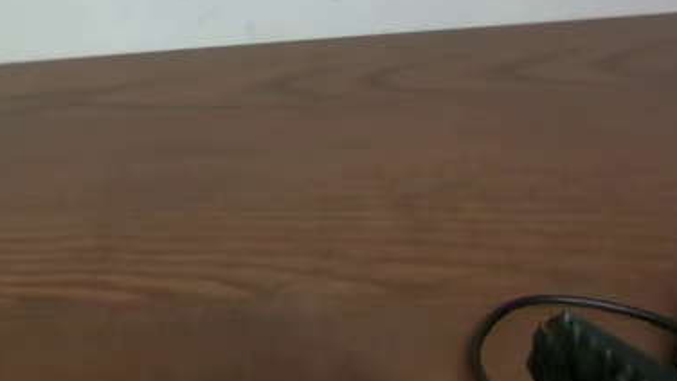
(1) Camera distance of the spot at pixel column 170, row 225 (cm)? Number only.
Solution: 37.4
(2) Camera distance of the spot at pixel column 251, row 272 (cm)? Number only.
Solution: 34.0
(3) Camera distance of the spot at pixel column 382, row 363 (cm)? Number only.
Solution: 29.2
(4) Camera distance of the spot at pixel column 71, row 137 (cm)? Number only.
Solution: 46.3
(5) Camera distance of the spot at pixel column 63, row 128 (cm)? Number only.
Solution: 47.4
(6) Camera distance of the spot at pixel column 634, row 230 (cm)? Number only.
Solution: 36.4
